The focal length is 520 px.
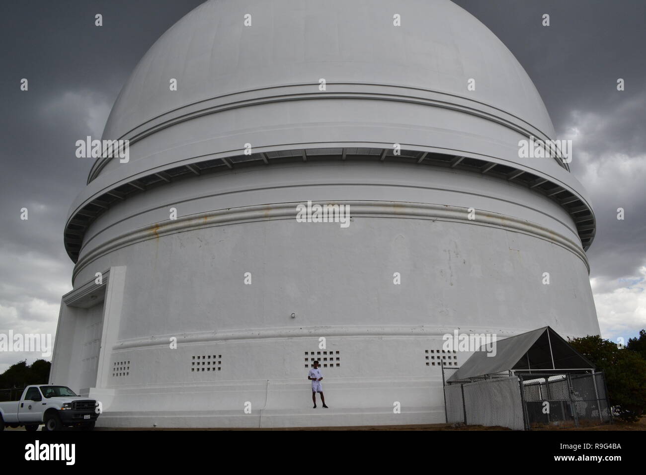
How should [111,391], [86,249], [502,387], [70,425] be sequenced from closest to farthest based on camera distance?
[502,387]
[70,425]
[111,391]
[86,249]

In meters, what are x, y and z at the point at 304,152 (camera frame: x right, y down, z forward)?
(-0.60, -2.72, 16.81)

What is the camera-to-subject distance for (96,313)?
2139 centimetres

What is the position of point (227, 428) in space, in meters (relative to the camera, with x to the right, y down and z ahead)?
(-2.45, 4.89, 13.42)

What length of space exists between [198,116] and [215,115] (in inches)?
28.1

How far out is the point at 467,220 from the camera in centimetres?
1733

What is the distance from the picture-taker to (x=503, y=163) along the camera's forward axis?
17.6 metres

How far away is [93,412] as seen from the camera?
1427 cm

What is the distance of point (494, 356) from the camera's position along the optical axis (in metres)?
13.0

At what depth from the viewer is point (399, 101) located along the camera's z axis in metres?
18.6

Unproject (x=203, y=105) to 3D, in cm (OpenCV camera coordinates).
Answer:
(-436, -486, 1923)

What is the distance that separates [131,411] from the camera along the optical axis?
15.4 meters

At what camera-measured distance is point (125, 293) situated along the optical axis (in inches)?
722

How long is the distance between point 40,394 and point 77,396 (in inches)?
38.4

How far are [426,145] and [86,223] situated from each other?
1463 centimetres

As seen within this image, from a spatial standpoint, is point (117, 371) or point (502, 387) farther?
point (117, 371)

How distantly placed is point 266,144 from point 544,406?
10.8 meters

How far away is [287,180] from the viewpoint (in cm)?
1717

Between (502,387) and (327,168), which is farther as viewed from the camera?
(327,168)

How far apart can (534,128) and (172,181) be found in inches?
571

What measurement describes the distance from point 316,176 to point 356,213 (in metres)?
1.84

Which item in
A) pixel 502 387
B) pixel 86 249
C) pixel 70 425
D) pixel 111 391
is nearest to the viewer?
pixel 502 387
